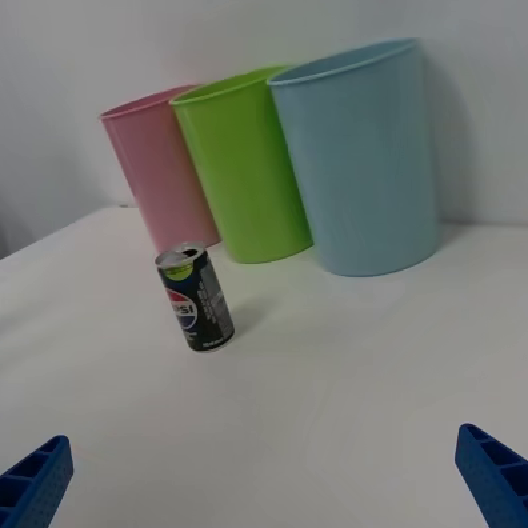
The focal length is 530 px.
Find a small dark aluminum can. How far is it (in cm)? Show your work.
Location: (195, 300)
Edges: (176, 248), (217, 347)
Apparent span = √((217 − 176)² + (347 − 248)²) = 107 px
Real span ≈ 11.0 cm
Distance from the camera = focal length × real span ÷ apparent span = 530 × 11.0 ÷ 107 = 54.5 cm
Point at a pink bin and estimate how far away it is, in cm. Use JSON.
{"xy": [162, 171], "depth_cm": 74.4}
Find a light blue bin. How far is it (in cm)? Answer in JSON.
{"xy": [359, 156], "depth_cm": 52.3}
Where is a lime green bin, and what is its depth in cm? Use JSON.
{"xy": [244, 163], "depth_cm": 63.1}
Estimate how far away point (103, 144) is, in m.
1.08
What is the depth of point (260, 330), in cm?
55.3
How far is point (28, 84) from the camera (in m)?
1.15
